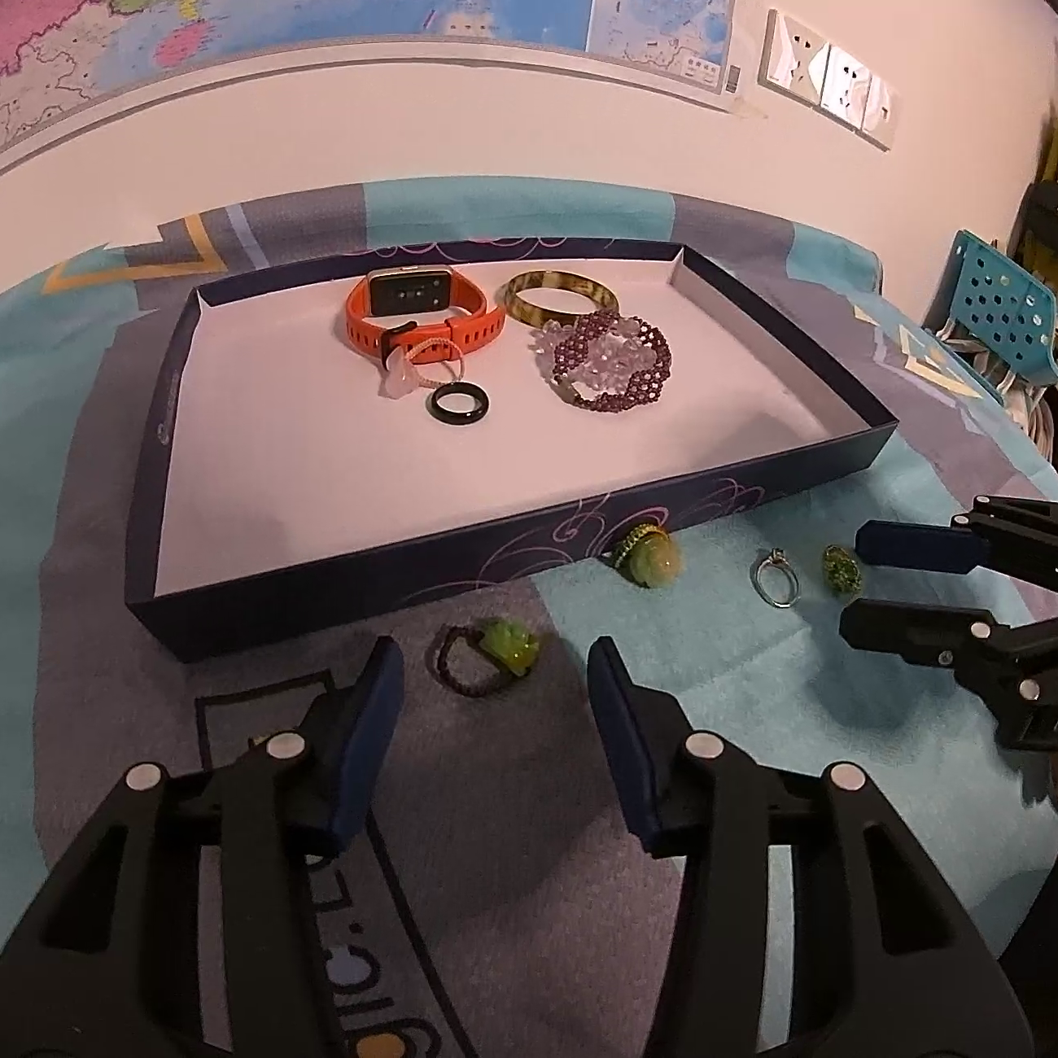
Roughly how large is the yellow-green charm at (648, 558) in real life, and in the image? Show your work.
Physical span: about 1.8 cm
Edge pixels: (631, 579), (669, 535)
Apparent span = sqrt((669 - 631)^2 + (579 - 535)^2) = 58 px
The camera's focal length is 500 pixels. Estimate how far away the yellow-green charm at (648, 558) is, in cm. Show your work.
Distance = focal length * physical span / apparent span = 500 * 1.8 / 58 = 15.5 cm
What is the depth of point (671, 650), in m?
0.135
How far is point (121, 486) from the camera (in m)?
0.152
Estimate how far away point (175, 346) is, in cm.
16.8
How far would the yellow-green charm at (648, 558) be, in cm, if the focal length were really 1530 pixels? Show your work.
Distance = focal length * physical span / apparent span = 1530 * 1.8 / 58 = 47.5 cm
